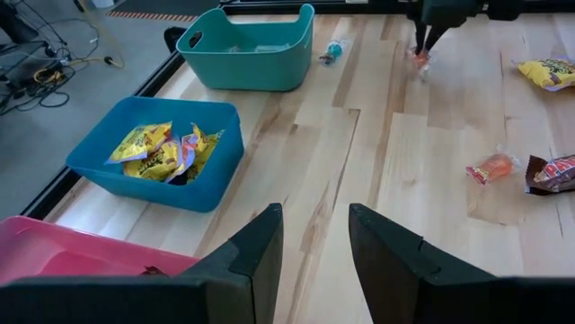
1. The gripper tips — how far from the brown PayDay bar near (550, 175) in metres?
0.294
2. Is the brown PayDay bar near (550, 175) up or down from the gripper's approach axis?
down
